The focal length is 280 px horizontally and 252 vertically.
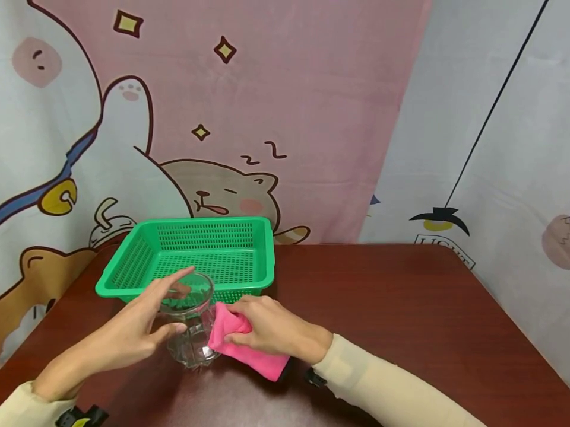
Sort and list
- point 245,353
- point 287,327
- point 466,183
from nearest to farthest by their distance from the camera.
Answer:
point 287,327 → point 245,353 → point 466,183

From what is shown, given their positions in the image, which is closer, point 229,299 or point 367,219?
point 229,299

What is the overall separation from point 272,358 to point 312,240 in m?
0.42

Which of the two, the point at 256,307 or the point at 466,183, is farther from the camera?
the point at 466,183

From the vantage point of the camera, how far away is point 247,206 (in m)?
0.74

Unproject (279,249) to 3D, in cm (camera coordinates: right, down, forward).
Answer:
(-1.6, 11.4, 80.3)

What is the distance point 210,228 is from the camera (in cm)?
74.9

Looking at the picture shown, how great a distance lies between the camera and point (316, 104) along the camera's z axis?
565 millimetres

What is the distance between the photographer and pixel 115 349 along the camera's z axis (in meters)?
0.35

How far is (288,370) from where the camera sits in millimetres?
473

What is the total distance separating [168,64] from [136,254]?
46.7 cm

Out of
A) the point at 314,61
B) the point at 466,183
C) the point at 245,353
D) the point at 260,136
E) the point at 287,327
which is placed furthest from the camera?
the point at 466,183

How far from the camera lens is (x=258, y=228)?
75.6 centimetres

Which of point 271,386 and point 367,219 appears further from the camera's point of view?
point 367,219

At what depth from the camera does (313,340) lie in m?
0.40

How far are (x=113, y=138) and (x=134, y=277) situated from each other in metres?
0.35

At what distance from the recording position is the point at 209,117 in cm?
59.3

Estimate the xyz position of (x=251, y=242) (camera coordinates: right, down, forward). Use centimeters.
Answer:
(-9.5, 9.1, 77.9)

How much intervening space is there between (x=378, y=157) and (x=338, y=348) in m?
0.47

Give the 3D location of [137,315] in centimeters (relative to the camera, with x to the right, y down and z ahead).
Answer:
(-20.3, 15.6, 38.1)

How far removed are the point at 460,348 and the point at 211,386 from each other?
473mm

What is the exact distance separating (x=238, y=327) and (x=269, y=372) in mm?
92

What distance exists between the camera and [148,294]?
413 mm
